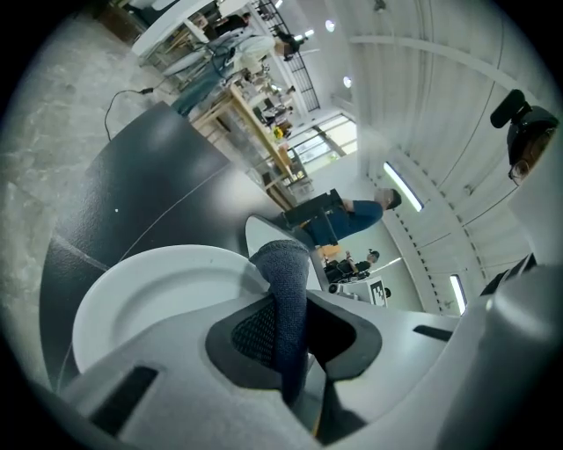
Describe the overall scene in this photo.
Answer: A tilted wide-angle view shows a gripper holding a piece of dark fabric beside a black table with white dishware. Behind it is a large, bright indoor workspace with a high white ceiling and strip lights. Several people and cluttered work tables are visible in the background.
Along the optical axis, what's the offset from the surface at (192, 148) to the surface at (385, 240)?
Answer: The front-to-back separation from the surface at (192, 148) back to the surface at (385, 240) is 3.32m.
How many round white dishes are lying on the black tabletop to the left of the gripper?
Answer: There is one round white dish there.
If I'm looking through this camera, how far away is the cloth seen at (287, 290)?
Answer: The z-distance from the camera to the cloth seen at (287, 290) is 0.08m.
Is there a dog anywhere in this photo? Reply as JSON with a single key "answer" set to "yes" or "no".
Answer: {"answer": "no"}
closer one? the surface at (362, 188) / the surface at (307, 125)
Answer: Between the surface at (362, 188) and the surface at (307, 125), the one that comes first in depth is the surface at (362, 188).
